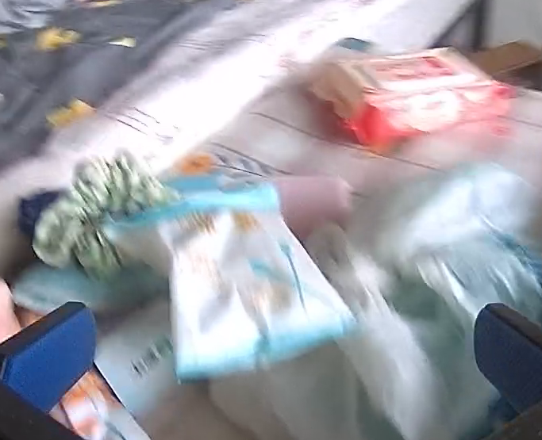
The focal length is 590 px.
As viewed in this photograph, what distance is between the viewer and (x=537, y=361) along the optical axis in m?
0.096

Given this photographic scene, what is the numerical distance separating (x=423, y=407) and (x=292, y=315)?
0.078 meters

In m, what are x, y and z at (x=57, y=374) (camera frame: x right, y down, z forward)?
(-0.041, 0.030, 0.106)

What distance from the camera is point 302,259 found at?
0.313m

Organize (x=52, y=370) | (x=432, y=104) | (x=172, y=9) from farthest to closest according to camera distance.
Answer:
1. (x=172, y=9)
2. (x=432, y=104)
3. (x=52, y=370)

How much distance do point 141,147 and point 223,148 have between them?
103 mm

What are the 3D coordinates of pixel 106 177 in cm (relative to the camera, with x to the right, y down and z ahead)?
(-10.3, -2.6, 36.1)

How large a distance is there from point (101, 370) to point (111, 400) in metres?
0.021

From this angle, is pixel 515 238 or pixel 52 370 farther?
pixel 515 238

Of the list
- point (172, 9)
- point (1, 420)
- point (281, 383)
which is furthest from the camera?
point (172, 9)

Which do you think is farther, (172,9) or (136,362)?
(172,9)

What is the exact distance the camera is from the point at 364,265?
31.6 cm

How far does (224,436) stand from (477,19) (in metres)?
1.957

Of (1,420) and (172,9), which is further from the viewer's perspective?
(172,9)

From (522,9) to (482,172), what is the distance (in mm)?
1785

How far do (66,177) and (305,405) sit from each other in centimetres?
28.7

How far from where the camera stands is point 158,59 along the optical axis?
0.719 m

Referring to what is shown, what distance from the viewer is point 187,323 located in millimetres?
277

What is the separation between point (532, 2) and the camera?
1.799m

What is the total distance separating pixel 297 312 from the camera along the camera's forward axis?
29.0 cm

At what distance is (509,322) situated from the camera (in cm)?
11.1

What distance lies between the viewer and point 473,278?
0.292 meters

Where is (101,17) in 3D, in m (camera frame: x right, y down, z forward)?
(-0.272, -0.318, 0.876)
